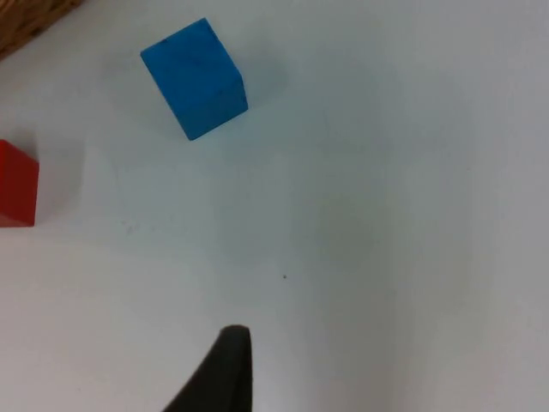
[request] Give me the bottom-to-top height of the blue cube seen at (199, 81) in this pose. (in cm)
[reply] 4.9 centimetres
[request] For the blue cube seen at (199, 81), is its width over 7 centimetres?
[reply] no
